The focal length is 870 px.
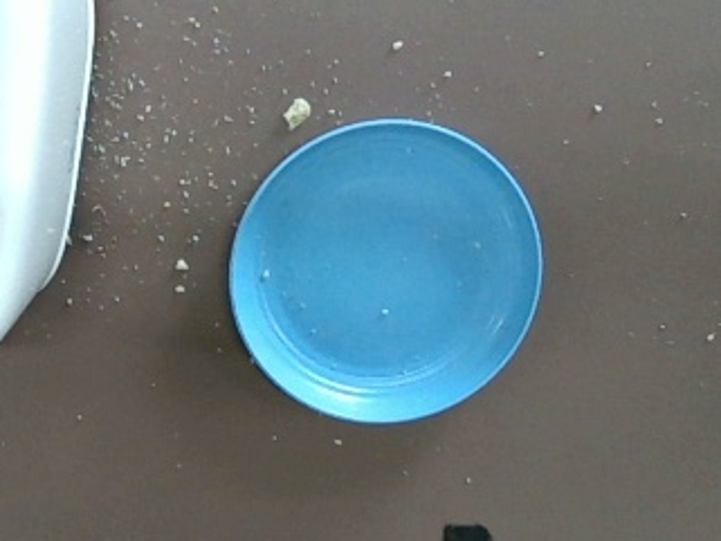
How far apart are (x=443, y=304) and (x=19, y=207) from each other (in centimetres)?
29.7

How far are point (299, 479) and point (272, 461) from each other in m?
0.02

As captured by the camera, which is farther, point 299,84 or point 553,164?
point 553,164

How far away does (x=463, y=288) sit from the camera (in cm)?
58.4

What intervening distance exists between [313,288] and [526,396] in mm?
169

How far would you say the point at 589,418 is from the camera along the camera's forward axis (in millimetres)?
633

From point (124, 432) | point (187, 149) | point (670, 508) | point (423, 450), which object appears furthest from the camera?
point (670, 508)

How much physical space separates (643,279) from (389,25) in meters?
0.24

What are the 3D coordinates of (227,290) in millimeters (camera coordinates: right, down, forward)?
(-87, 13, 564)

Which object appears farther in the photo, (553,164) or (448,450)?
(448,450)

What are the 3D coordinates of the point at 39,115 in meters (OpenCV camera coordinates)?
(-0.145, -0.070, 0.375)

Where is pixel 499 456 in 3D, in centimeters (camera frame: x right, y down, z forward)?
(9.4, 12.8, 63.0)

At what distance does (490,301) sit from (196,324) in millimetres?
193

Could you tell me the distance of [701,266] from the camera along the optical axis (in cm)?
61.7

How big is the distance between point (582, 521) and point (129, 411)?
331 millimetres

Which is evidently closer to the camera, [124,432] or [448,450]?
[124,432]

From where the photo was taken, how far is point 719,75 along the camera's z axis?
1.913 ft

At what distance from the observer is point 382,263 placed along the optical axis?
572 millimetres

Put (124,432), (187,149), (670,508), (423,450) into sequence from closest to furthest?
(187,149), (124,432), (423,450), (670,508)

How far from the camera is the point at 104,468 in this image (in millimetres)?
581

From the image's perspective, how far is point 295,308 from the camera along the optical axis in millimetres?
569

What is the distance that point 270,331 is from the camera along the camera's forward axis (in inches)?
22.22

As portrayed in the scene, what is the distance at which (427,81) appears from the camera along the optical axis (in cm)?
55.0
